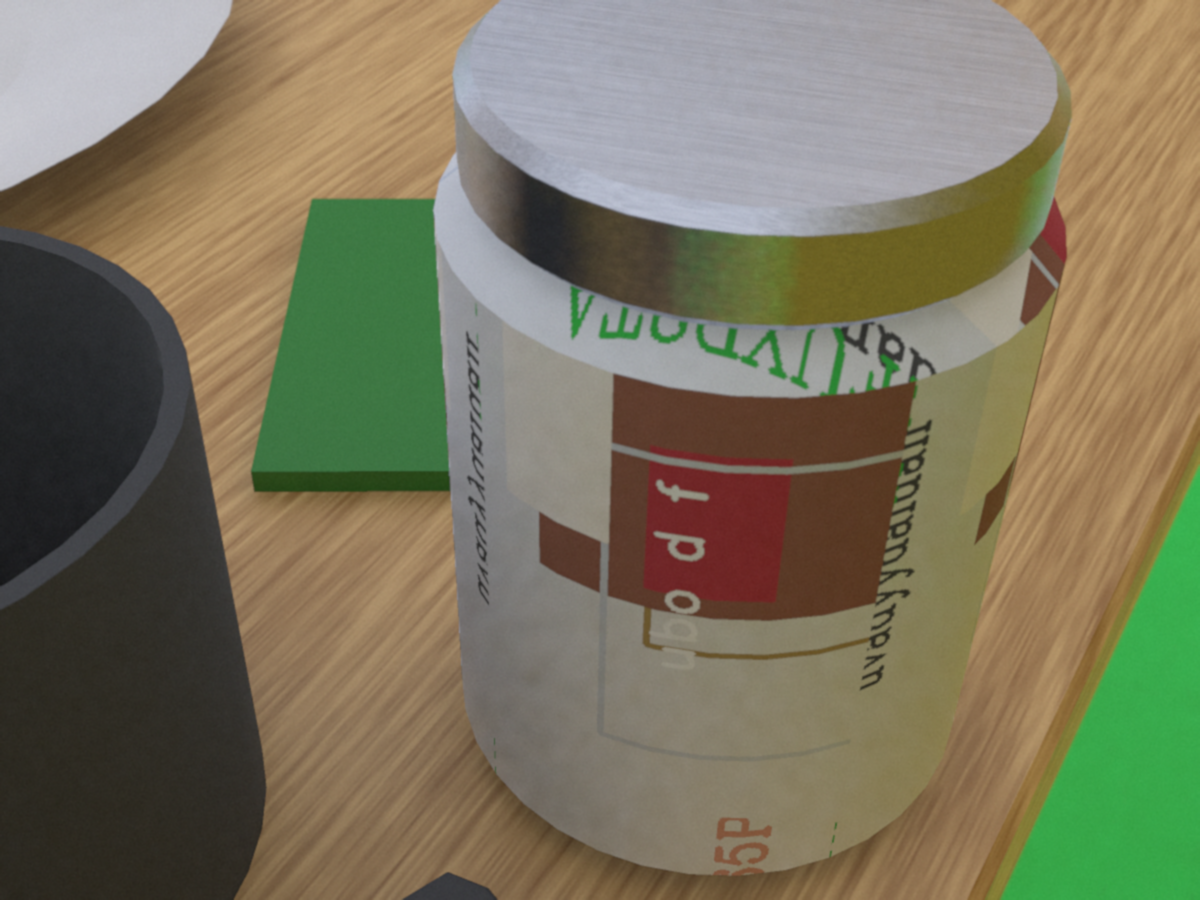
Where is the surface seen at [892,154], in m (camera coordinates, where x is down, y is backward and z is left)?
(-0.031, -0.166, -0.031)

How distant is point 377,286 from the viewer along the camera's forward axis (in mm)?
333

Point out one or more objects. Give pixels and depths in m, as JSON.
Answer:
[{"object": "jar", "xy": [737, 401], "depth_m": 0.167}]

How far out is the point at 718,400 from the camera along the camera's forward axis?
0.167 metres

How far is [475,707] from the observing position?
0.766 feet

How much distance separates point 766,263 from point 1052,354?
18.4 centimetres

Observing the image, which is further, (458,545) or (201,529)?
(458,545)

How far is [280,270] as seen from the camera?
346mm

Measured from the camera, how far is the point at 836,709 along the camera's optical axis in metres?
0.202

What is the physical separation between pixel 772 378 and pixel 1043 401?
0.538 ft

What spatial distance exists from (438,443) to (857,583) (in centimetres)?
12.4

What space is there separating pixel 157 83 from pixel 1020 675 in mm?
239

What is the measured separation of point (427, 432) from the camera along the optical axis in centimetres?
29.6

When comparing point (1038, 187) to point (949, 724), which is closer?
point (1038, 187)

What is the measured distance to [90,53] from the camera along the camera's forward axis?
0.402m

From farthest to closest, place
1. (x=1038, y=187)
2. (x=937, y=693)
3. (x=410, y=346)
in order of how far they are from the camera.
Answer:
1. (x=410, y=346)
2. (x=937, y=693)
3. (x=1038, y=187)

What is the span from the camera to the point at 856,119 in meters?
0.171

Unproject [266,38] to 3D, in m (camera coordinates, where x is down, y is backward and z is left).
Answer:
(-0.113, -0.432, 0.091)
